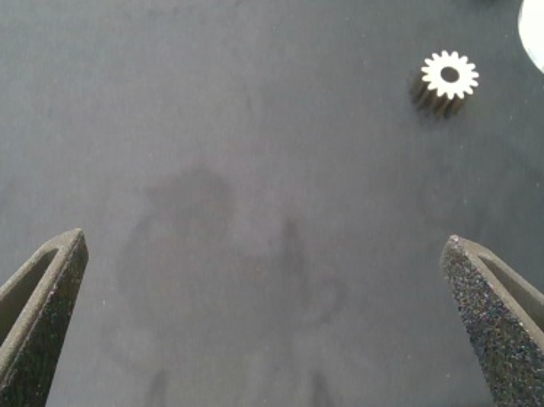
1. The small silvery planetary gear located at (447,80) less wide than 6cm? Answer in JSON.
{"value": true}
